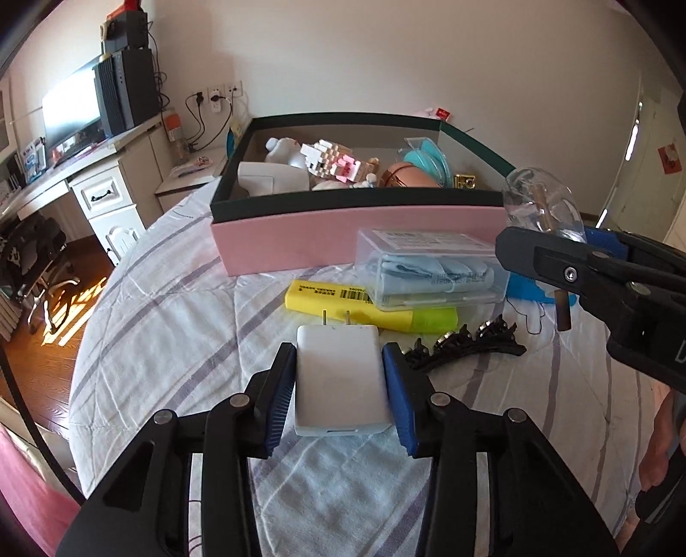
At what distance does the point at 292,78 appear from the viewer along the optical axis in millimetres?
945

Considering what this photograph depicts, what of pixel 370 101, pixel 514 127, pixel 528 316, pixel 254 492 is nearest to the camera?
pixel 254 492

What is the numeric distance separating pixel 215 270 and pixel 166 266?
0.04 metres

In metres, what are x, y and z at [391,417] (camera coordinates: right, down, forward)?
(0.022, 0.055, 0.097)

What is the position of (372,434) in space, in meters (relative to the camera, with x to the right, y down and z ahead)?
(0.017, 0.072, 0.108)

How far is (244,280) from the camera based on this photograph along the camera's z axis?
6.88 inches

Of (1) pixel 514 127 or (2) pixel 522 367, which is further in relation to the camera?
(1) pixel 514 127

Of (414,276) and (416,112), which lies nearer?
(414,276)

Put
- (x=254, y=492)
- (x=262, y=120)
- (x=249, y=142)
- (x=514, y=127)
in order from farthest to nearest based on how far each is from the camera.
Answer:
(x=514, y=127), (x=262, y=120), (x=249, y=142), (x=254, y=492)

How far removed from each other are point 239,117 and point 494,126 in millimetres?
1460

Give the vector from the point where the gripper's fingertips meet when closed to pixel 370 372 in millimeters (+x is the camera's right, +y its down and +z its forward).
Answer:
(15, 4, -23)

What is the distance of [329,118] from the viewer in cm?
30.6

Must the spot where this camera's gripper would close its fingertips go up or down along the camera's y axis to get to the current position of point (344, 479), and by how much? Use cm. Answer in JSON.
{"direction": "down", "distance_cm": 5.3}

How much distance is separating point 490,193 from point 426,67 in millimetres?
1332

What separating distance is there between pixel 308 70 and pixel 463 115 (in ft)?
2.88

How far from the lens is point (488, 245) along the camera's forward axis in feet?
0.51

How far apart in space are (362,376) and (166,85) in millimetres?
1470

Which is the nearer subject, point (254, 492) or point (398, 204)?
point (254, 492)

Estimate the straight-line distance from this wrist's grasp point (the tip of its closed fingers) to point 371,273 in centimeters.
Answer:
5.0

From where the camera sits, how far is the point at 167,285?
0.17 metres

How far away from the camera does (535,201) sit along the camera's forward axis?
3.28 inches

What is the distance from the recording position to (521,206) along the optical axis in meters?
0.09

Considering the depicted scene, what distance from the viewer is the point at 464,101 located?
108.6cm

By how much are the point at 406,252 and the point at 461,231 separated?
0.233ft

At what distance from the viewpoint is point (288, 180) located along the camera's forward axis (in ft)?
0.60

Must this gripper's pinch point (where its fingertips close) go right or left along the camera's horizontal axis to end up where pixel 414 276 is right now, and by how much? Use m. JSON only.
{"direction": "right", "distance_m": 0.044}

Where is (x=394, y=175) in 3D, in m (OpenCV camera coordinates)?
(0.048, -0.089, 0.204)
